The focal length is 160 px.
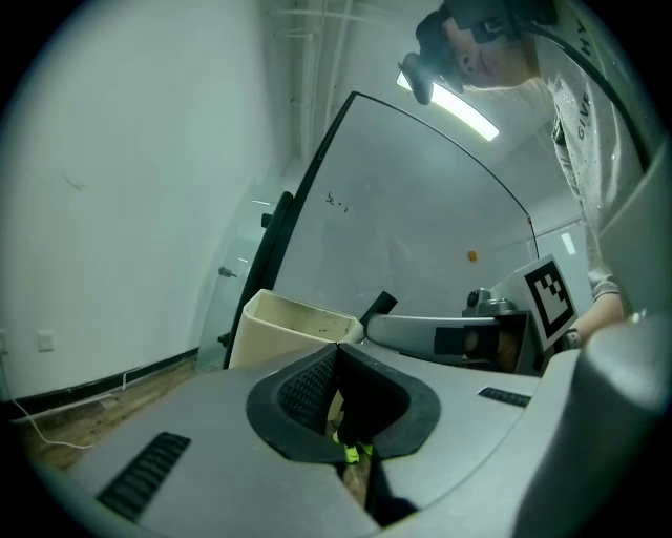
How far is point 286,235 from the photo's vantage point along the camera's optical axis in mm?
252

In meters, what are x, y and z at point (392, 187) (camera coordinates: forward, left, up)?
(0.326, -0.127, 0.182)

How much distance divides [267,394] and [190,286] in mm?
1772

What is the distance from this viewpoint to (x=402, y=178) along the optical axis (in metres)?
0.342

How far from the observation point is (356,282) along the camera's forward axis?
10.40 inches

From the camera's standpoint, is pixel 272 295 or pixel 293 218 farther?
pixel 293 218

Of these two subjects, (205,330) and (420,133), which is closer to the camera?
(420,133)

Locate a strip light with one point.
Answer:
(462, 105)

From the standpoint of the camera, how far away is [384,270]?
0.280 m

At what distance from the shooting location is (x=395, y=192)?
324mm

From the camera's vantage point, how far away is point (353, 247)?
275 millimetres

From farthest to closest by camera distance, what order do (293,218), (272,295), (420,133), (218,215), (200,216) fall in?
(218,215) > (200,216) > (420,133) > (293,218) > (272,295)

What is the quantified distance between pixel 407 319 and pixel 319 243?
191 mm

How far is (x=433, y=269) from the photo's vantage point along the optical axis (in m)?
0.307

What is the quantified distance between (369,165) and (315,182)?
141 millimetres

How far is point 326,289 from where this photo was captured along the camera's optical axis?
0.824ft

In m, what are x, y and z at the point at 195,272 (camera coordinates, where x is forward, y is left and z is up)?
(1.233, 1.345, -0.048)

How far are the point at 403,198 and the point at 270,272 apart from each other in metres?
0.318
